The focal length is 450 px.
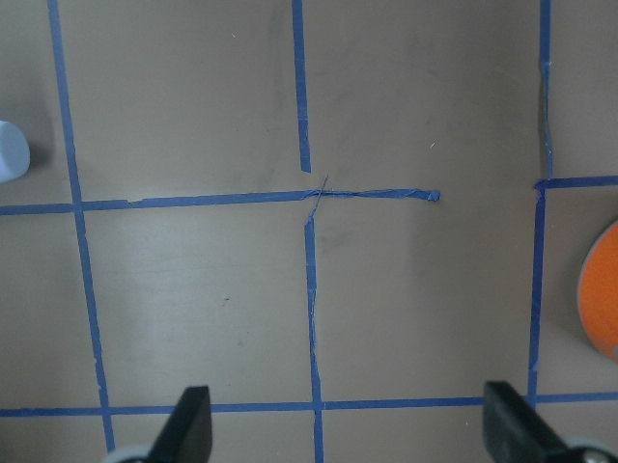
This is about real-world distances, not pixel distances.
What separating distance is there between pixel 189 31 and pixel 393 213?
0.274 metres

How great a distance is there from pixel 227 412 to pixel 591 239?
0.435 m

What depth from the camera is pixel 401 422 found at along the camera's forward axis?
0.503m

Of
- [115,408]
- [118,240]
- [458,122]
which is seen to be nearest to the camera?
[458,122]

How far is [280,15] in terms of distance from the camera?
439mm

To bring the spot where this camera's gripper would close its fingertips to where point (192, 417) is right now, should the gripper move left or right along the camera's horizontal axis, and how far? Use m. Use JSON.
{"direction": "left", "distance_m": 0.045}

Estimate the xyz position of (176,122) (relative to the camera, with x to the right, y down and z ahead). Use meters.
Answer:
(-0.137, -0.113, 0.459)

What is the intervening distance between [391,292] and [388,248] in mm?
49

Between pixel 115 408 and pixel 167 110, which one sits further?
pixel 115 408

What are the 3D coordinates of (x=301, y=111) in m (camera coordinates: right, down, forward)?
(-0.009, -0.123, 0.453)

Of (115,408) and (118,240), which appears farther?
(115,408)

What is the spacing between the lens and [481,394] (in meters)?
0.495

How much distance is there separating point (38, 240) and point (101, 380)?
0.171 metres

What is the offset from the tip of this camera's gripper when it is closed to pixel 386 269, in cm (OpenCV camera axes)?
(6.9, -1.9, 31.5)

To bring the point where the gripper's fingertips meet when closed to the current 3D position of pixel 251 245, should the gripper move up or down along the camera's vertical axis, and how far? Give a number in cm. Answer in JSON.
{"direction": "up", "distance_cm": 4.5}

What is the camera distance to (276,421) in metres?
0.508

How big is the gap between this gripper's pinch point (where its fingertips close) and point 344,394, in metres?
0.362

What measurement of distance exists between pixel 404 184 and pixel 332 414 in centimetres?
26.7

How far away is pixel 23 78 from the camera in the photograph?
45.7 centimetres

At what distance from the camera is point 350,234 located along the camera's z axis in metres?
0.471

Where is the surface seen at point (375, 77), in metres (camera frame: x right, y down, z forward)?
(0.064, -0.154, 0.445)

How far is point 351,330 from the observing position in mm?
488

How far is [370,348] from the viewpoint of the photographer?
49.0 cm

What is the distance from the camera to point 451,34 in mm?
436

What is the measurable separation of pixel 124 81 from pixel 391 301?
0.359 metres

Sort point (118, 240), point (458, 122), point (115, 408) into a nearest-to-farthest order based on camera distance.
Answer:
point (458, 122) → point (118, 240) → point (115, 408)
